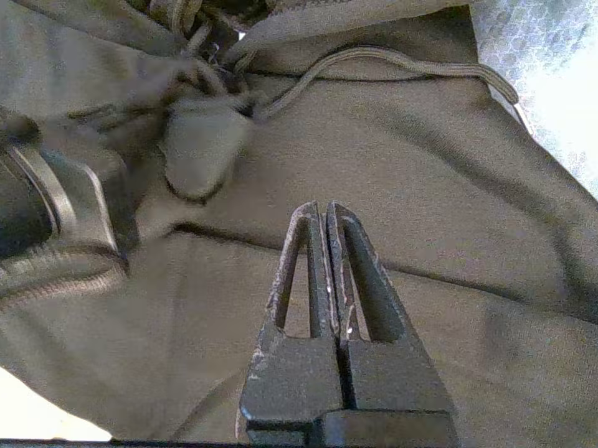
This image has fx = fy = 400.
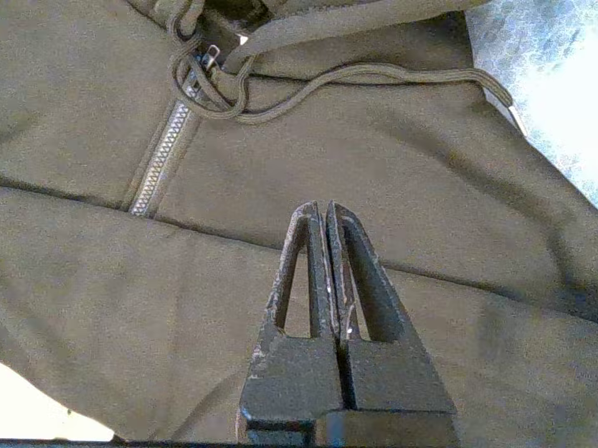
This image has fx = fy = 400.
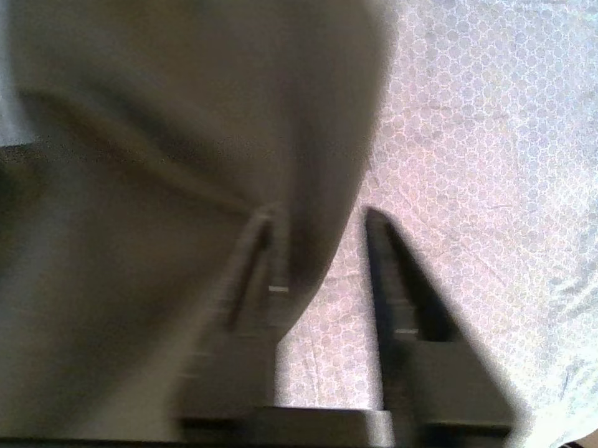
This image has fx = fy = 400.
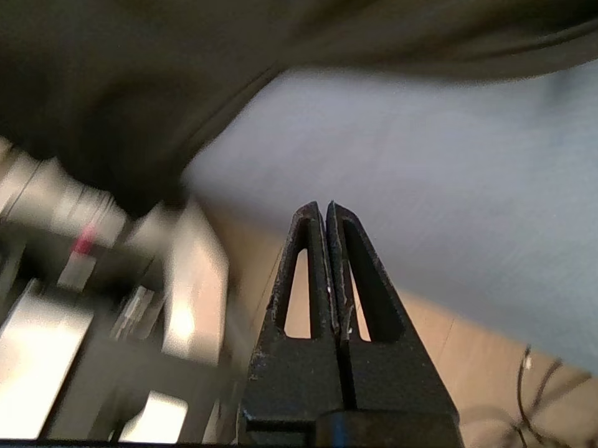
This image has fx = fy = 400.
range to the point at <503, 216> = 29.0cm
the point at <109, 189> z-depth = 32.9cm
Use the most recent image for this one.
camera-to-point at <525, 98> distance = 28.2cm
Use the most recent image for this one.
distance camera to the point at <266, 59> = 28.0cm
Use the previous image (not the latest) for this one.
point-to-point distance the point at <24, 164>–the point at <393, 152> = 19.2cm
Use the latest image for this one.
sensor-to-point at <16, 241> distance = 29.1cm
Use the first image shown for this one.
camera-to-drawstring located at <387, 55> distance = 20.0cm
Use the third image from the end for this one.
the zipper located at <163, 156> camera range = 24.5cm
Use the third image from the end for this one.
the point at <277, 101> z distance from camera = 23.1cm
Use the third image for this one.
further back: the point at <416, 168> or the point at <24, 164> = The point at <416, 168>
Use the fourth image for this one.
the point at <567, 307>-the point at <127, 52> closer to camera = The point at <127, 52>
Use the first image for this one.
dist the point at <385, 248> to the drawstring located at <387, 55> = 10.1cm
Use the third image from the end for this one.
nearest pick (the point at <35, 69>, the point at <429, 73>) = The point at <429, 73>
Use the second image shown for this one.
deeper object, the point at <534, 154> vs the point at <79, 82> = The point at <79, 82>
